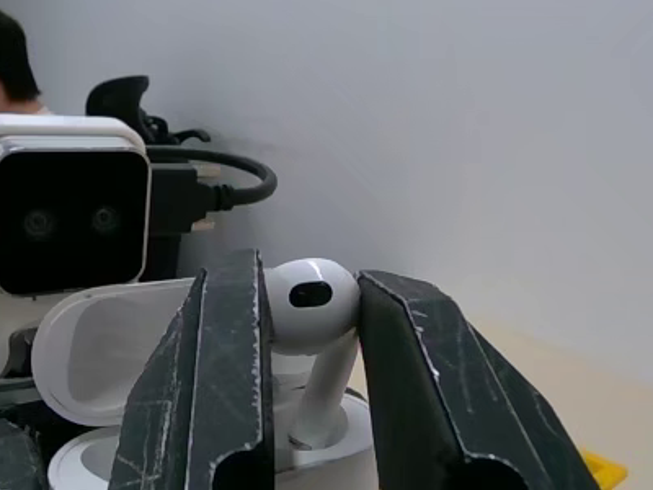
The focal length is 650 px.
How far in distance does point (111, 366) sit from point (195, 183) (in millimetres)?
92

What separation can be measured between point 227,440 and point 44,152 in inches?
5.14

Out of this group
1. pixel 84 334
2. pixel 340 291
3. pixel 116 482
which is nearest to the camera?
pixel 116 482

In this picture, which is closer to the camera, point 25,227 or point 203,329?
point 203,329

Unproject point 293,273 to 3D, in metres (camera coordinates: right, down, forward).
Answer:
(-0.005, 0.004, 0.100)

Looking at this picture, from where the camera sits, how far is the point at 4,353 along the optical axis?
0.174 meters

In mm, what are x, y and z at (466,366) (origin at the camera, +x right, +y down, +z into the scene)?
(15, 13, 70)

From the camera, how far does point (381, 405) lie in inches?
3.33

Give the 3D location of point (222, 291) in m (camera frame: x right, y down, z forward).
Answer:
(-0.013, 0.006, 0.077)

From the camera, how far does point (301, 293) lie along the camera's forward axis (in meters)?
0.100

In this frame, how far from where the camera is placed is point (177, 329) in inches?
2.83

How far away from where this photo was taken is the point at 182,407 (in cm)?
6.1

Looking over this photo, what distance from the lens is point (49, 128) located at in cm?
16.9

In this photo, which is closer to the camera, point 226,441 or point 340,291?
point 226,441

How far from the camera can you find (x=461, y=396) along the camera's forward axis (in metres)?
0.066

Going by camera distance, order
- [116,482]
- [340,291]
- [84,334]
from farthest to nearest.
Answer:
[84,334]
[340,291]
[116,482]

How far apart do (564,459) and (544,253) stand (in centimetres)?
73.1

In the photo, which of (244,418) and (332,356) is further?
(332,356)

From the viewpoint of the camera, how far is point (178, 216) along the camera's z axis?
215mm

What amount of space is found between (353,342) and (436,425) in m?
0.040

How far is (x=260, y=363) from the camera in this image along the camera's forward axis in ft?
0.217
